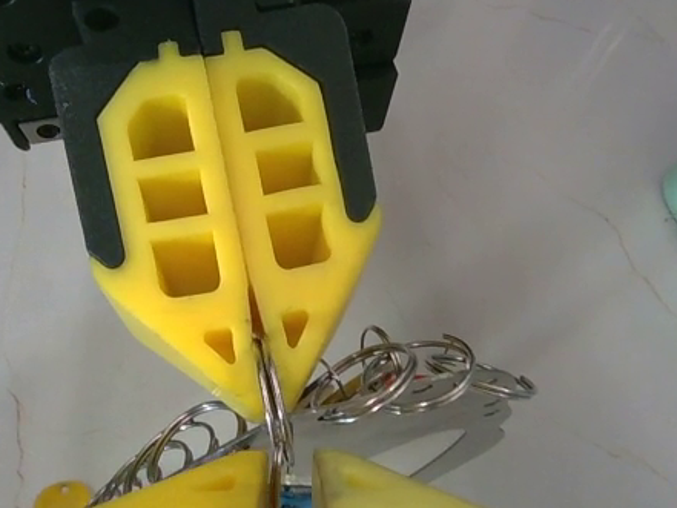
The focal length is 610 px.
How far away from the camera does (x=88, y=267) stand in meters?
0.29

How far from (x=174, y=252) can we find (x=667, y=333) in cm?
34.0

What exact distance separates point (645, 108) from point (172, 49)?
467 mm

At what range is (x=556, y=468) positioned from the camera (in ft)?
0.97

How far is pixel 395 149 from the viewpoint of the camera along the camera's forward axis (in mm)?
395

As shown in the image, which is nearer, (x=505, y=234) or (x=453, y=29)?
(x=505, y=234)

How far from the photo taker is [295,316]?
103 mm

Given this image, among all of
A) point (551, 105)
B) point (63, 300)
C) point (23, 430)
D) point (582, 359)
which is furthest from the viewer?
point (551, 105)

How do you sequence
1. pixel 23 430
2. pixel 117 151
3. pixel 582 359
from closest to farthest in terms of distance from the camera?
pixel 117 151, pixel 23 430, pixel 582 359

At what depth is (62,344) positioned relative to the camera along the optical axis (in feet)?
0.89

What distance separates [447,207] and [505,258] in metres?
0.05

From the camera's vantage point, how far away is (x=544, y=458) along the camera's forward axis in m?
0.30

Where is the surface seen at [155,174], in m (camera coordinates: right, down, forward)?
(-0.031, -0.013, 0.099)

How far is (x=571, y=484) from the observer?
0.29 metres

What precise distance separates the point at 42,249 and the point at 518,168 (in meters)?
0.30

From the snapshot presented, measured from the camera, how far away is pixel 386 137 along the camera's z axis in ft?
1.31

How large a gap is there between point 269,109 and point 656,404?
304 millimetres

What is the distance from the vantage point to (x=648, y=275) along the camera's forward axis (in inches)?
15.09

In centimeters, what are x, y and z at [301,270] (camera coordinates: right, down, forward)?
(-0.6, 0.3, 10.3)

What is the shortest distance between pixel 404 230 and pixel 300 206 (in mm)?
259

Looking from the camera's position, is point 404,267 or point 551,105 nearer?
point 404,267

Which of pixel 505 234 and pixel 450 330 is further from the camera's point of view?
pixel 505 234

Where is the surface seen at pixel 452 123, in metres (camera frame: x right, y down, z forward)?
(0.077, -0.089, 0.422)
